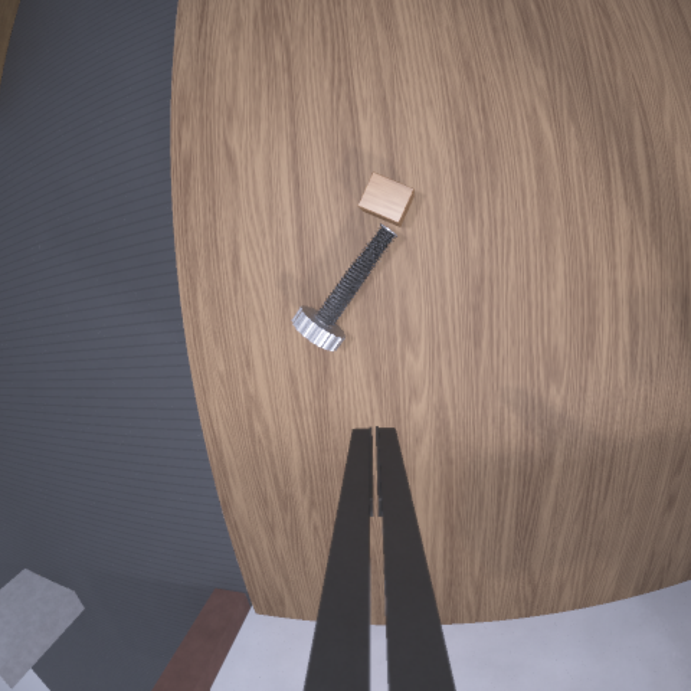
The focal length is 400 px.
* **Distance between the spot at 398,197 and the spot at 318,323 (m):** 0.123 m
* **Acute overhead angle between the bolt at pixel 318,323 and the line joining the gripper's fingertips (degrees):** 53 degrees
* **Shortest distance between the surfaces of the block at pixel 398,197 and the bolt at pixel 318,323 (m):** 0.005 m
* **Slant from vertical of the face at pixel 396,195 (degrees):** 90 degrees
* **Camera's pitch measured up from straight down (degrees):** 15 degrees
